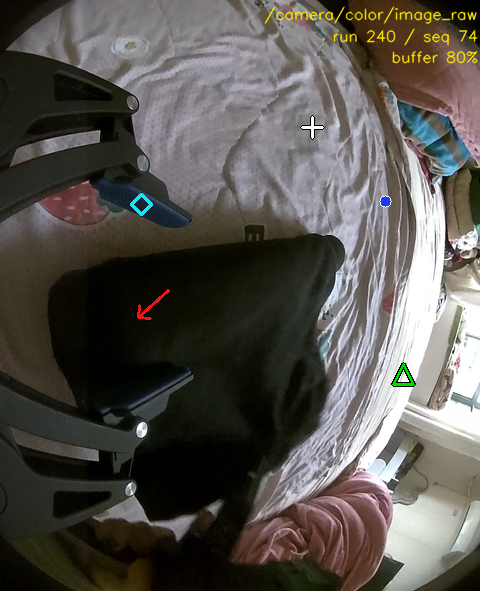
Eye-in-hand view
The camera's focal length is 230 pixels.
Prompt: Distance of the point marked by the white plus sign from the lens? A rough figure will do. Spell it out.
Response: eight inches

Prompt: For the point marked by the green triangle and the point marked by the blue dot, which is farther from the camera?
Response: the point marked by the green triangle

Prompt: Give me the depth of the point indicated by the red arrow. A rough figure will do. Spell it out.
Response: four inches

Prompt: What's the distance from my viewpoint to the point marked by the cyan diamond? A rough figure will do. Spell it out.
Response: three inches

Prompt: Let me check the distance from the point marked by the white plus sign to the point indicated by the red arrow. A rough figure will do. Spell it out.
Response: eleven inches

